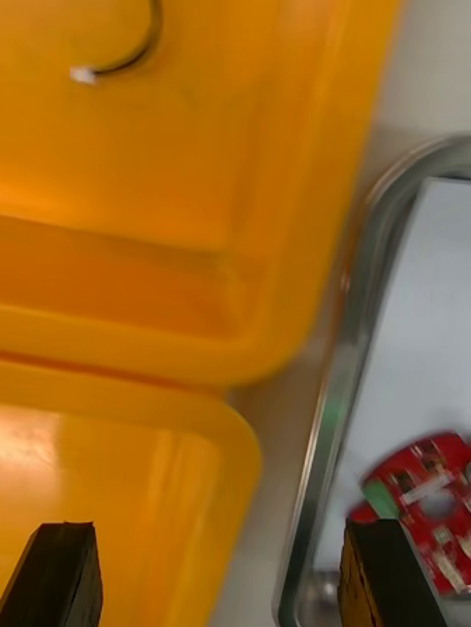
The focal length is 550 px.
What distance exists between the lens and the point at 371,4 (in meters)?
0.130

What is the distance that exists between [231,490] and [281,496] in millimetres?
98

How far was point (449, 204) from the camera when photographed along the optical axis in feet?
0.723

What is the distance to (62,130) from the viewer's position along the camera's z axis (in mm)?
197

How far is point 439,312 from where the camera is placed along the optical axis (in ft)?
0.790

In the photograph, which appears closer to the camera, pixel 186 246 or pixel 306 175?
pixel 306 175

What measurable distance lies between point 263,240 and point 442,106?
95 mm

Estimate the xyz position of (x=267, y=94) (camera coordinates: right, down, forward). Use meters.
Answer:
(0.012, -0.080, 0.197)

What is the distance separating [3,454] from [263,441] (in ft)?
0.394

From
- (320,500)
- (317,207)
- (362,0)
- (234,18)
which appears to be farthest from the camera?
(320,500)

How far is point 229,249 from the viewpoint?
21.8 cm

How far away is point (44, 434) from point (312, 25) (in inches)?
7.92

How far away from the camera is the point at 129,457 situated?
0.260 m

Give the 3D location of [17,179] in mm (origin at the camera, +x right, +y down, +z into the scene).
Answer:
(-82, -51, 203)

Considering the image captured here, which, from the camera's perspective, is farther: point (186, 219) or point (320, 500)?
point (320, 500)

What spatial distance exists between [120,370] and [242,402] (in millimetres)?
95

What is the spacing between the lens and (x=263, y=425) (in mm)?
260

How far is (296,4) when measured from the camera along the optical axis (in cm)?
18.1

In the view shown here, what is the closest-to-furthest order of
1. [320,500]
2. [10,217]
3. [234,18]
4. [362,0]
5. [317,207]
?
1. [362,0]
2. [317,207]
3. [234,18]
4. [10,217]
5. [320,500]

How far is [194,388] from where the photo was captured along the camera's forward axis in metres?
0.173

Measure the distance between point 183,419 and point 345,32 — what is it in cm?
12.0

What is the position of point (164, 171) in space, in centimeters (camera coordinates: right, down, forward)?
(-2.7, -5.4, 20.6)

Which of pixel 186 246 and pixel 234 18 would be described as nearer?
pixel 234 18
